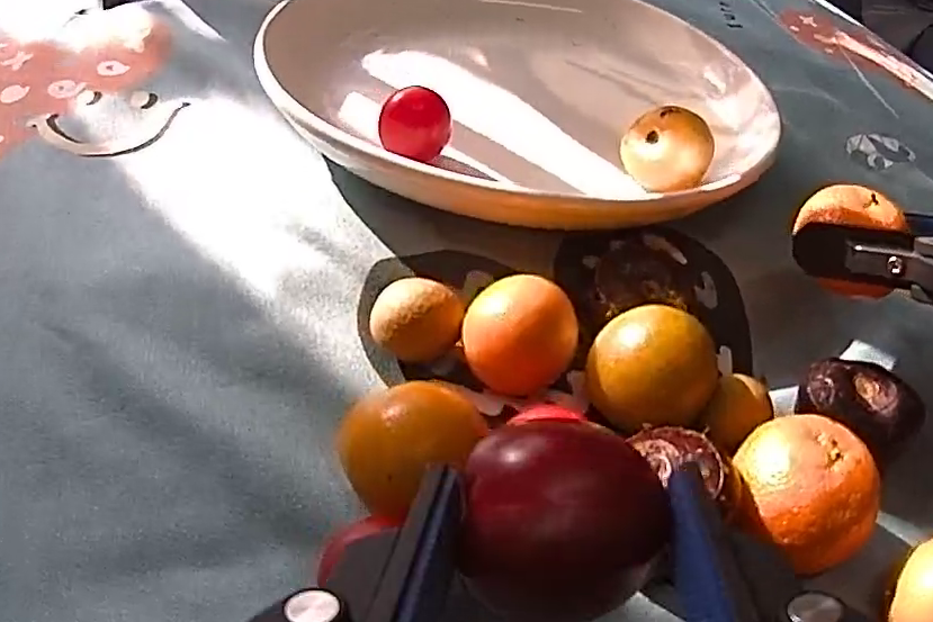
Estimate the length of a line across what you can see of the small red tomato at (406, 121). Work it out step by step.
Actual size: about 2.9 cm
Edge pixels: (379, 116), (450, 130)
Size in pixels = sqrt((450 - 379)^2 + (130 - 116)^2) = 72 px
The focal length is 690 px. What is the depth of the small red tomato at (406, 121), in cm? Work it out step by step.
Distance = focal length * actual size / size in pixels = 690 * 2.9 / 72 = 27.8 cm
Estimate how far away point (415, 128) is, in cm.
26.2
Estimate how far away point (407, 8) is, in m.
0.37
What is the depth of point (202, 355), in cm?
19.3
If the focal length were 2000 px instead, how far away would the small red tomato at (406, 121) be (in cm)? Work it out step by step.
Distance = focal length * actual size / size in pixels = 2000 * 2.9 / 72 = 80.6 cm
